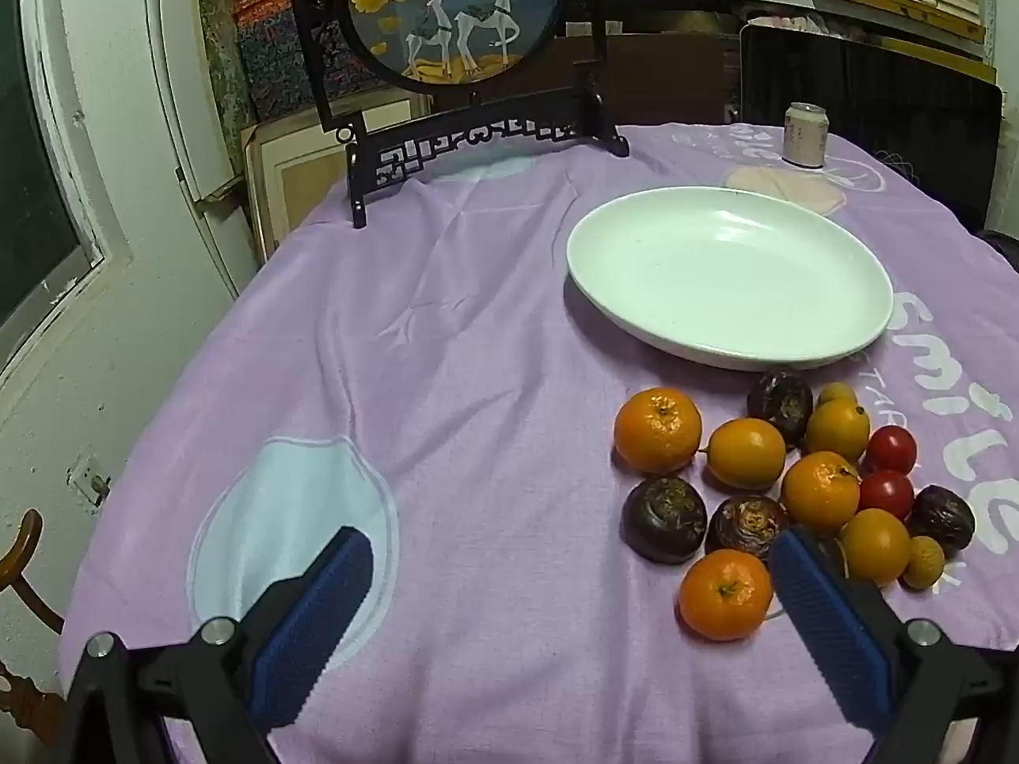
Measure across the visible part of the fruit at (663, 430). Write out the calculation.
True size ~ 4.3 cm
Endpoints: (614, 430), (701, 430)
Size in the image = 701 - 614 = 87 px
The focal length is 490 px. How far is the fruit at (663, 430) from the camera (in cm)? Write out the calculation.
Depth = focal length * true size / size in the image = 490 * 4.3 / 87 = 24.2 cm
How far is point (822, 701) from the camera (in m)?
0.149
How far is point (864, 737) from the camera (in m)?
0.132
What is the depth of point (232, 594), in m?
0.182
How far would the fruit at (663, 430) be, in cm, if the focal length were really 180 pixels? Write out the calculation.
Depth = focal length * true size / size in the image = 180 * 4.3 / 87 = 8.9 cm
